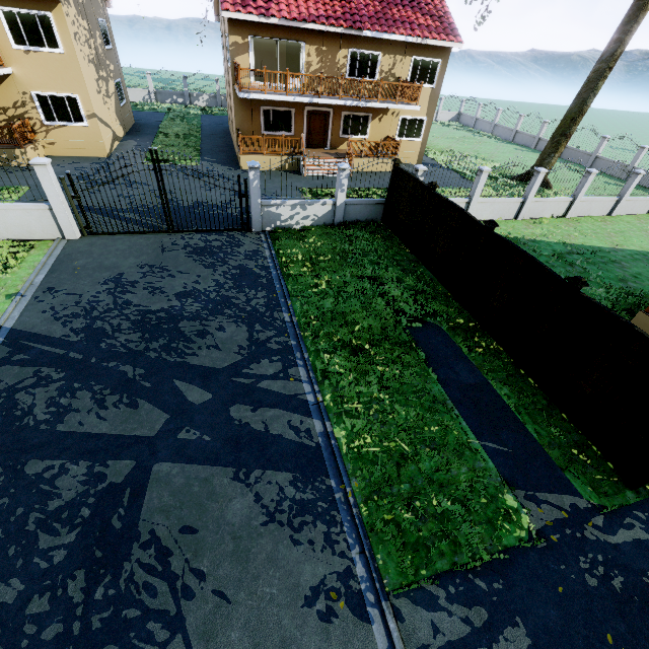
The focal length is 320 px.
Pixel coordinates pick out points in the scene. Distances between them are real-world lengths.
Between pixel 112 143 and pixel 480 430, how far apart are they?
948 inches

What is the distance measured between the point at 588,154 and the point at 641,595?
110ft

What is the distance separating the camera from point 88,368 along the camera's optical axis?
715cm

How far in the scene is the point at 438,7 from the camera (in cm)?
1941

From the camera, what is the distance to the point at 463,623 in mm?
4445

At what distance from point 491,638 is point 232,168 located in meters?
21.1

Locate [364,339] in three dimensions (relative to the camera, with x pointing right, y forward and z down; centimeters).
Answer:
(104, 845, 38)

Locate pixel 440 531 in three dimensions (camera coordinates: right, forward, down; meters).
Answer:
(1.89, 5.27, 3.37)

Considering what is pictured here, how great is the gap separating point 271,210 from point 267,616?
1191 centimetres

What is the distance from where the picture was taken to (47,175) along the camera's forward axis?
9930 mm

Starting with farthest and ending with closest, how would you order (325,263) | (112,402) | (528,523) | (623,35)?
(623,35) > (325,263) > (112,402) > (528,523)

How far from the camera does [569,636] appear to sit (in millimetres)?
4395

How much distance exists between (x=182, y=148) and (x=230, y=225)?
11.9m

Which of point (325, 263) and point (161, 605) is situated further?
point (325, 263)

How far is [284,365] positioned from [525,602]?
5780 mm

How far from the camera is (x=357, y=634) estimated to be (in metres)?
4.31

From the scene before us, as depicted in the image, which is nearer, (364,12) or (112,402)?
(112,402)

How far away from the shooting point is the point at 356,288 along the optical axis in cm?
1033

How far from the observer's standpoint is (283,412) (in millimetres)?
6773

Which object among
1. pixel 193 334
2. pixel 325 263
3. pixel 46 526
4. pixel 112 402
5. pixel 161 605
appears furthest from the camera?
pixel 325 263

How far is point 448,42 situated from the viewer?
738 inches

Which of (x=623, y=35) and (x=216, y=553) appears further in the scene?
(x=623, y=35)

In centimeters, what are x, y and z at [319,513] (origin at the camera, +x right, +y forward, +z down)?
(-8, 538, 313)
